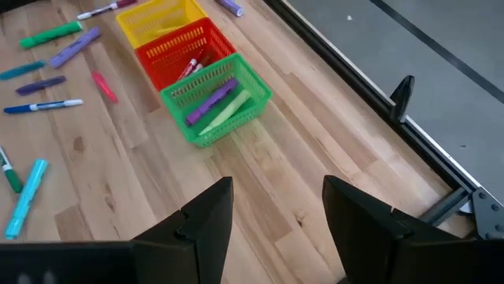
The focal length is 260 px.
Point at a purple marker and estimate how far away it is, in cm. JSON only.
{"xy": [68, 52], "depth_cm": 51.4}
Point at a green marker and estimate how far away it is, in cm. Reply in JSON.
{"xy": [71, 28], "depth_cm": 54.8}
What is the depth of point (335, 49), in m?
0.506
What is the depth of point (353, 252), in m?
0.079
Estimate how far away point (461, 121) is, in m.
1.411
